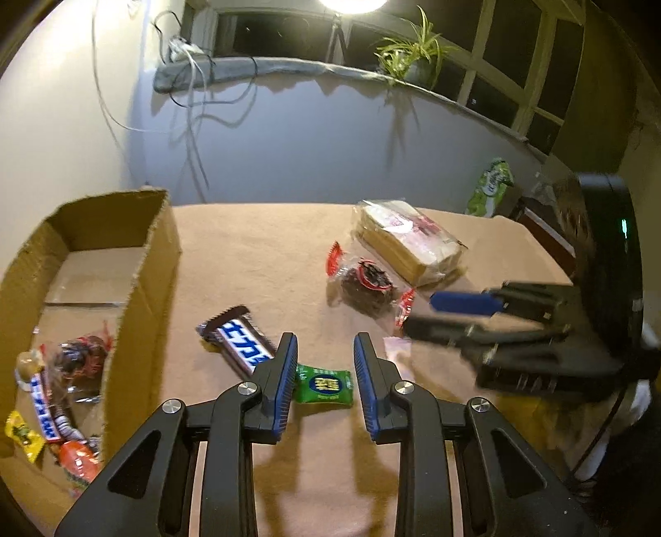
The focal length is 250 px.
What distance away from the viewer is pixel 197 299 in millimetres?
188

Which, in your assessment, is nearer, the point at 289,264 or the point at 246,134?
the point at 289,264

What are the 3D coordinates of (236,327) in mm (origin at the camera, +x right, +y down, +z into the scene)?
(-60, 35, 160)

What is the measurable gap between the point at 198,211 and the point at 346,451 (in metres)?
0.28

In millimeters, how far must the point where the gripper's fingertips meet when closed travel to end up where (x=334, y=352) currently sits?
55

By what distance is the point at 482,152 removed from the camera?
2.395 feet

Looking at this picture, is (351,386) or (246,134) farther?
(246,134)

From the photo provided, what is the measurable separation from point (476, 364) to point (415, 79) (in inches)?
29.65

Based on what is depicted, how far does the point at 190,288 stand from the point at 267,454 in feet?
0.47

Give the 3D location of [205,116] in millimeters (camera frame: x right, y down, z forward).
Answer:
(-299, -395, 493)

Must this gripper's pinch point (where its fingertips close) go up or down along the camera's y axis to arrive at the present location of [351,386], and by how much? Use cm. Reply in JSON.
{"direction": "down", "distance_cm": 4.1}

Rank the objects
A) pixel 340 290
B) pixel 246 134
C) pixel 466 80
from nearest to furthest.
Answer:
pixel 340 290 < pixel 246 134 < pixel 466 80

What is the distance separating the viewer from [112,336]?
140 millimetres

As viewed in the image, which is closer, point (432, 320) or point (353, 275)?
point (432, 320)

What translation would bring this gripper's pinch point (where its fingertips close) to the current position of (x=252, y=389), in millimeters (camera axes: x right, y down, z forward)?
(-24, 3, -55)

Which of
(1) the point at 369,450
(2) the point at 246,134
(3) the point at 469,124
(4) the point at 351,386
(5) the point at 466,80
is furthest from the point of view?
(5) the point at 466,80

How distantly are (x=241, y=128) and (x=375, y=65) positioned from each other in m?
1.00

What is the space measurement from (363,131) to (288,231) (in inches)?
20.66

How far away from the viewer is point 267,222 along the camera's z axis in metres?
0.28

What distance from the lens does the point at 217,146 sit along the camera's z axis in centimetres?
56.0

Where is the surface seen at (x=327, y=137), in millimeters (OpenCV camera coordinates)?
(6, -373, 620)

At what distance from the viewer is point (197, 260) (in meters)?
0.22

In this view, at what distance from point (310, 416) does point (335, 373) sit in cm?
3.3

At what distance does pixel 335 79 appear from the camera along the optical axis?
0.50 metres

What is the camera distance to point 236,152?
58.8cm

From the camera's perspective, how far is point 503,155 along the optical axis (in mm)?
749

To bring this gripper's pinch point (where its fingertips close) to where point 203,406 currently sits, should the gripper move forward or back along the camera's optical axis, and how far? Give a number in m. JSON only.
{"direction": "back", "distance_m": 0.059}
